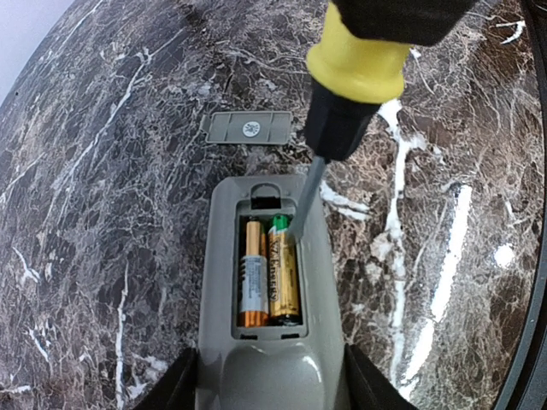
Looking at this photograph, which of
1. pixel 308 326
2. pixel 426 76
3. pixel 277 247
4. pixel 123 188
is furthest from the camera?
pixel 123 188

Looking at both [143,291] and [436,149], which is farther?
[143,291]

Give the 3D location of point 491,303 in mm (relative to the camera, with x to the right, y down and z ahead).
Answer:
(119, 52, 118)

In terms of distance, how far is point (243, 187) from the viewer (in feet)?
0.407

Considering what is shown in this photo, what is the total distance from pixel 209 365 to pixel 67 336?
0.178 metres

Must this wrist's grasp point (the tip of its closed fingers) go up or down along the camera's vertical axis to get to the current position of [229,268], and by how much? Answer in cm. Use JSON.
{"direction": "up", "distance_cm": 3.2}

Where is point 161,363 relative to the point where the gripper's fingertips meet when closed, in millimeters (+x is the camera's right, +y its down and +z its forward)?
(-67, 43, 63)

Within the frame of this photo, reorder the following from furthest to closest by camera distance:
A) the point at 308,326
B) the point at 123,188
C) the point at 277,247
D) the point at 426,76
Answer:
the point at 123,188 → the point at 426,76 → the point at 277,247 → the point at 308,326

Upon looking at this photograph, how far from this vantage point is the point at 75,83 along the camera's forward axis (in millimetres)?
270

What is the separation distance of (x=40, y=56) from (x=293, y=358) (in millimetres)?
559

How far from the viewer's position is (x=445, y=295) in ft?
0.418

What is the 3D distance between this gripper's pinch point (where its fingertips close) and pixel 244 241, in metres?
0.046

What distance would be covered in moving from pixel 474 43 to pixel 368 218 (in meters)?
0.168

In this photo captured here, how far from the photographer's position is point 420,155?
15.1 centimetres

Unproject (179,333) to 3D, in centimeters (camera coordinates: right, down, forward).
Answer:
(-5.1, 7.6, 15.8)

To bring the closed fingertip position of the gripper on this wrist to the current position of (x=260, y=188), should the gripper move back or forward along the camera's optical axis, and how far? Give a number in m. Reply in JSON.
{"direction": "forward", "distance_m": 0.033}

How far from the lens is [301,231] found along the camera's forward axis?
4.17 inches

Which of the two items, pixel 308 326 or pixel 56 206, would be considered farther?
pixel 56 206

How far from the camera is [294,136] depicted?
175 mm

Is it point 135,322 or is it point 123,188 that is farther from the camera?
point 123,188

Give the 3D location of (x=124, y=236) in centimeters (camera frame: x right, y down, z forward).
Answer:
(-9.9, 2.1, 18.8)

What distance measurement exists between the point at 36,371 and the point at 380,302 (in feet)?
0.948

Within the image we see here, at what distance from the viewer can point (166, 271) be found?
0.171 metres

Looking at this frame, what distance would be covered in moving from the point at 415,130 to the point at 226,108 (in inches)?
4.92

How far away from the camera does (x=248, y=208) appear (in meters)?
0.117

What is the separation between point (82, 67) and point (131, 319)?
0.295 meters

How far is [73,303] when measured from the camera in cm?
18.5
